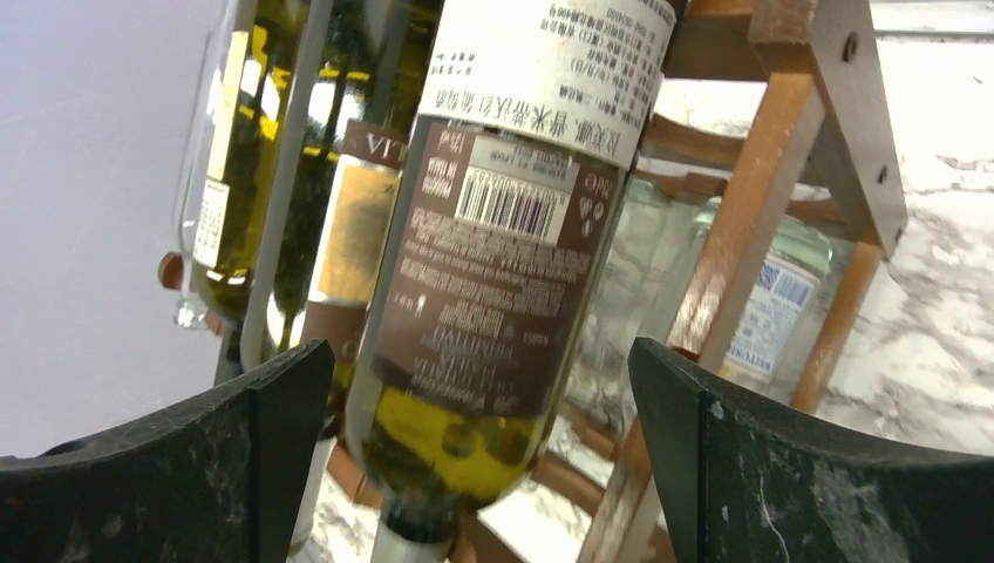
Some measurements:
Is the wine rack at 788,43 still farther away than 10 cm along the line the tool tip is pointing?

No.

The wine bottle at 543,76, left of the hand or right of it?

Horizontally, the wine bottle at 543,76 is offset from the gripper to the right.

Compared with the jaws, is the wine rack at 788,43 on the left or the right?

In this image, the wine rack at 788,43 sits on the gripper's right.

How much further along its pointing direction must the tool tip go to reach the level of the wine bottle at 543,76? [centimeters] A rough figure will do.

Along the gripper's pointing direction, the wine bottle at 543,76 lies ahead of the fingertips by 4 cm.

